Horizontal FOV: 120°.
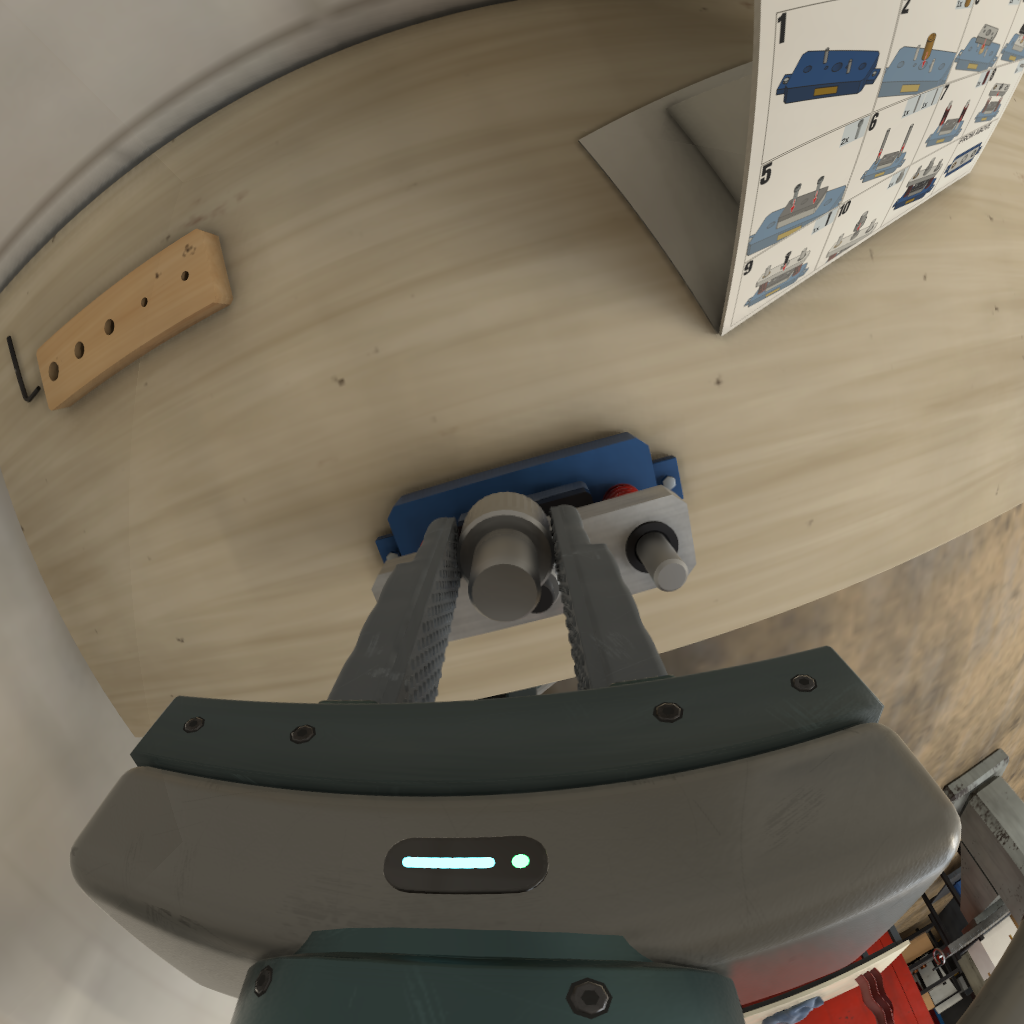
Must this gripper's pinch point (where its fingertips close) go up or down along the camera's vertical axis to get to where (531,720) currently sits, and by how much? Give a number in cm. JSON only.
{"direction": "down", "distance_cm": 2.1}

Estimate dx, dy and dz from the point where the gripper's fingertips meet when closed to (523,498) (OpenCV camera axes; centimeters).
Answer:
(0.7, -1.7, -0.3)

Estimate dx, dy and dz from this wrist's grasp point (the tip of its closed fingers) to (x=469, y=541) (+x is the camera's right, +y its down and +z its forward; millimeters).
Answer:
(-14, 0, -19)

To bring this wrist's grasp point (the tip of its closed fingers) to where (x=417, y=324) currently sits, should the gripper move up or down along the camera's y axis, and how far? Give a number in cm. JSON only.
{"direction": "up", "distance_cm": 15.4}

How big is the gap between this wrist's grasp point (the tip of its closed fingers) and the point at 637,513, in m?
0.099

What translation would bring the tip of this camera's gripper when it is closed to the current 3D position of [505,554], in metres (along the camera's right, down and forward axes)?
(0.000, 0.003, -0.045)

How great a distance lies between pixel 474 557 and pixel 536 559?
2.3 centimetres

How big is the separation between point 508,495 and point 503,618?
58mm

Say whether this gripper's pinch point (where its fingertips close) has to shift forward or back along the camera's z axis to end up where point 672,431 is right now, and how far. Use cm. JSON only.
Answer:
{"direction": "forward", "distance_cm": 16.6}

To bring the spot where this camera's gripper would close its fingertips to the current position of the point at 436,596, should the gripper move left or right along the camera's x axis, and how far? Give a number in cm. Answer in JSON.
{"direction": "left", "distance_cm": 2.0}

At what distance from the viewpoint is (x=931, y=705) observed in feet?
5.248

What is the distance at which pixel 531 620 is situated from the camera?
295 millimetres

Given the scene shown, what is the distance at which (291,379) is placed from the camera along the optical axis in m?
0.360

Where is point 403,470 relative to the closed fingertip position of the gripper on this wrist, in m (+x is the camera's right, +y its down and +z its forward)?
(-0.084, -0.044, 0.176)

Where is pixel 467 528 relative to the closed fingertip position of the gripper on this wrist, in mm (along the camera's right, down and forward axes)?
(-15, -5, -20)

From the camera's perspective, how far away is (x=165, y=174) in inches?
11.55

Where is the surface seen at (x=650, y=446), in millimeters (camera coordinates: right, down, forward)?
(111, -52, 377)

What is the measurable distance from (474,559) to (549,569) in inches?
1.33

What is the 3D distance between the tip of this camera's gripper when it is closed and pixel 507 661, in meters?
0.265

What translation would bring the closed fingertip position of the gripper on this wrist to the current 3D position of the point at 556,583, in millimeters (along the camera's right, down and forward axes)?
(28, 29, 63)
